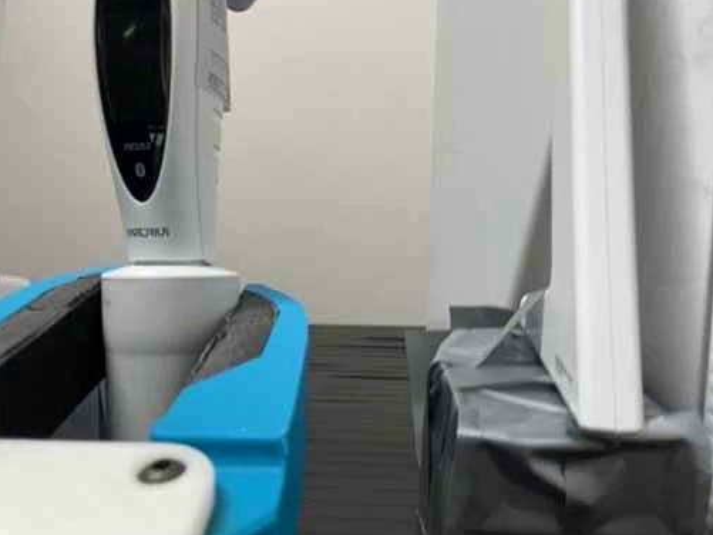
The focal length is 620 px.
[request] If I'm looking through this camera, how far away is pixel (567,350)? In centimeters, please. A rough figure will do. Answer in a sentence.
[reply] In this image, the depth of pixel (567,350) is roughly 23 centimeters.
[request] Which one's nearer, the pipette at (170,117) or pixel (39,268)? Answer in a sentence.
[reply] Depth-wise, of the pipette at (170,117) and pixel (39,268), the nearer is the pipette at (170,117).
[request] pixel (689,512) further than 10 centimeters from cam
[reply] Yes.
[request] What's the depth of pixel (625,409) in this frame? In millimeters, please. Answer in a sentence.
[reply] The estimated depth of pixel (625,409) from the camera is 207 millimeters.
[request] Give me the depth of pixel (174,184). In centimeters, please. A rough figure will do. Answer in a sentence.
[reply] The range from the camera to pixel (174,184) is 12 centimeters.
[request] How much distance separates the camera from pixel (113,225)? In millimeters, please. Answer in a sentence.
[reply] In this image, the depth of pixel (113,225) is roughly 1011 millimeters.
